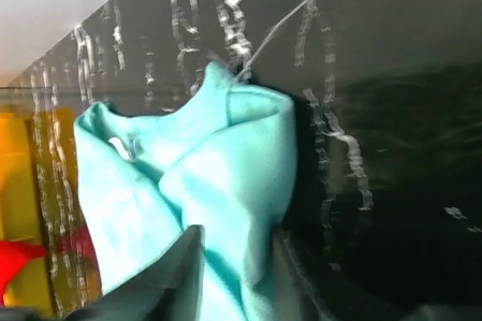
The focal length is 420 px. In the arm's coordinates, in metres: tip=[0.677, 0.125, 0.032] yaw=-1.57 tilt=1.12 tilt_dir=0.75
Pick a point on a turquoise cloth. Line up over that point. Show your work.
Turquoise cloth: pixel (212, 164)
Spot straight below the gripper: (239, 231)
Gap right in the picture ≈ -0.018 m
Gap up in the picture ≈ 0.022 m
Picture right, in the arm's axes = (cos(yaw), sin(yaw)) = (cos(-1.57), sin(-1.57)) = (0.001, -1.000)
Picture up, in the arm's axes = (-sin(yaw), cos(yaw)) = (1.000, 0.001)
Move = gap right × picture right + gap up × picture up = -0.018 × (0.001, -1.000) + 0.022 × (1.000, 0.001) = (0.022, 0.018) m
Target = tip + move = (0.677, 0.125) + (0.022, 0.018) = (0.699, 0.143) m
Distance to move = √(0.022² + 0.018²) = 0.028 m
Already lined up (within 0.02 m)? 0.028 ≥ 0.02, so no
